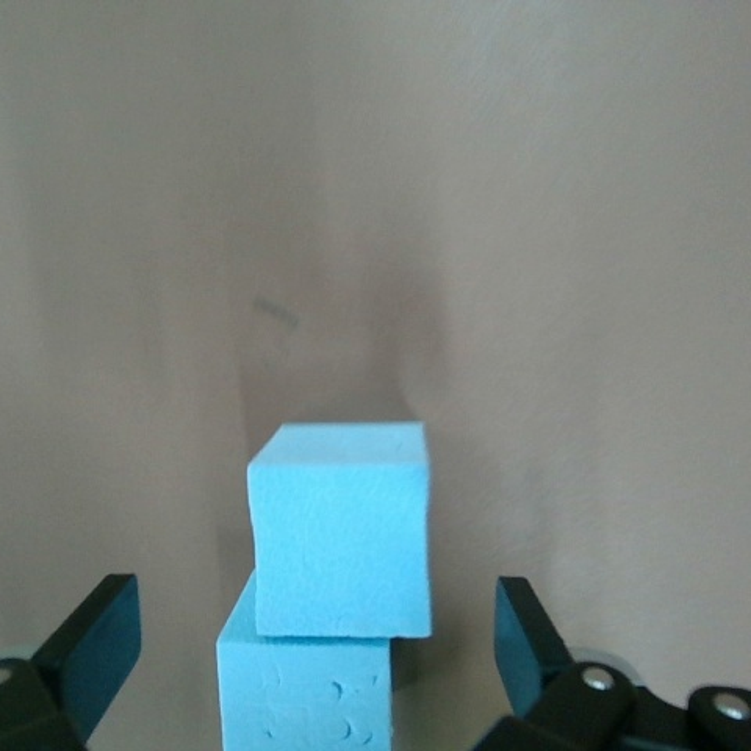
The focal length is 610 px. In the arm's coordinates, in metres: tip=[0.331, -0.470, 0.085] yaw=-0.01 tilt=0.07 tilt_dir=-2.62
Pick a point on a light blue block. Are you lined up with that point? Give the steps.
Light blue block: at (338, 492)
Where the gripper would land: (330, 559)
Offset right in the image ≈ 0.004 m
Offset up in the image ≈ 0.023 m
Image right, in the arm's axes = (cos(yaw), sin(yaw)) = (cos(-0.01), sin(-0.01)) = (1.000, -0.010)
Image up, in the arm's axes = (-sin(yaw), cos(yaw)) = (0.010, 1.000)
Move = offset right * image right + offset up * image up = 0.004 * (1.000, -0.010) + 0.023 * (0.010, 1.000) = (0.004, 0.023) m
New position = tip + move = (0.331, -0.470) + (0.004, 0.023) = (0.335, -0.447) m
Length of the move = sqrt(0.004^2 + 0.023^2) = 0.023 m
Lined up (within 0.02 m)? 0.023 >= 0.02, so no
